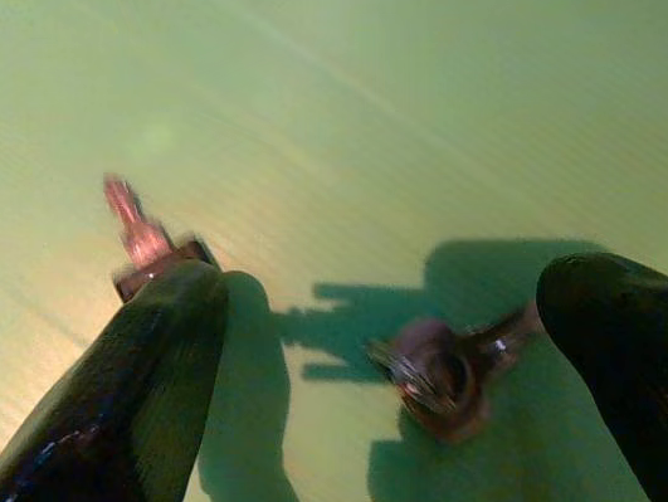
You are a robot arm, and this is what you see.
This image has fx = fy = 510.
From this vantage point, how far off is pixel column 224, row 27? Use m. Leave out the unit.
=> 0.124
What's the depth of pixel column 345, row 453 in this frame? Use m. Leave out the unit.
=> 0.102
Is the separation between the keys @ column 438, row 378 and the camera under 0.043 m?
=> no
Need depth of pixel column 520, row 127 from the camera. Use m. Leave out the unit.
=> 0.121
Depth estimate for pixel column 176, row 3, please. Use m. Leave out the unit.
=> 0.123
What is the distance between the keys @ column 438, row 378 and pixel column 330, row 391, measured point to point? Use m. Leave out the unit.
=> 0.023
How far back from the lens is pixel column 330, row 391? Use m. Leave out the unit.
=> 0.105
